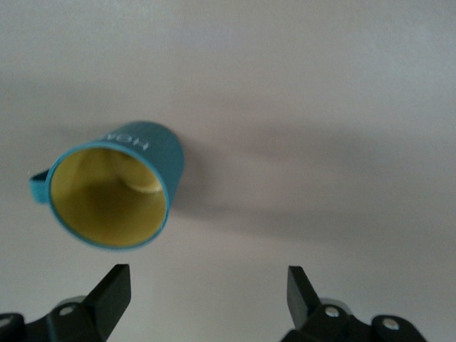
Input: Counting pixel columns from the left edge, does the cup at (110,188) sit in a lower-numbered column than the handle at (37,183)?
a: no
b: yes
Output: a
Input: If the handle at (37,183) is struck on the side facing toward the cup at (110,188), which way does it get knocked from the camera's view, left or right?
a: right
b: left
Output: b
